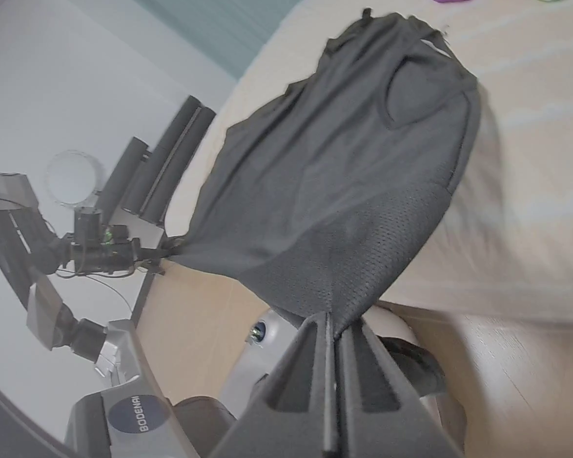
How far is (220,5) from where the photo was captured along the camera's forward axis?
5.216ft

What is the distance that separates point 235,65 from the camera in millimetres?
2257

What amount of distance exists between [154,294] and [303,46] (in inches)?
89.27

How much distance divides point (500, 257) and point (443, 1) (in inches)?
14.59

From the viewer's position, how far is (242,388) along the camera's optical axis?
513 millimetres

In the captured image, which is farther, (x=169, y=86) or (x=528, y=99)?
(x=169, y=86)

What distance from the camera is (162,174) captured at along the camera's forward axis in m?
2.116

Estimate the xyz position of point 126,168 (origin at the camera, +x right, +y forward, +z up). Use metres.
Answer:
(-1.369, 1.954, 0.457)

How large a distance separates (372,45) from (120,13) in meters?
2.716

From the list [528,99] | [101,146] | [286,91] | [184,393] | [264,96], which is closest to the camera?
[528,99]

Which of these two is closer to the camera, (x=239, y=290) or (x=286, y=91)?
(x=286, y=91)

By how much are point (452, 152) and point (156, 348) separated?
205.5 cm

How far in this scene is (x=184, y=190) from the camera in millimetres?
807

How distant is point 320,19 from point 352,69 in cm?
53.9

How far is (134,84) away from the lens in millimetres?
1928

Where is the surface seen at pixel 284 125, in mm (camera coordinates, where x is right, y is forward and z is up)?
(-6, 415, 178)

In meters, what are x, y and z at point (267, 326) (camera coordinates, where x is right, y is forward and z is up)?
(-0.042, 0.516, -0.198)

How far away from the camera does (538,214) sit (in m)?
0.115

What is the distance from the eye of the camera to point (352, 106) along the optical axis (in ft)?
0.918

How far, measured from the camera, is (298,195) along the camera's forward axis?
29.9cm

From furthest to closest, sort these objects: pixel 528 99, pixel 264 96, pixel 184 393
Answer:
pixel 184 393, pixel 264 96, pixel 528 99

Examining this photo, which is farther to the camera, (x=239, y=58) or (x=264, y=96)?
(x=239, y=58)

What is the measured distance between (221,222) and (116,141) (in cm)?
221.8
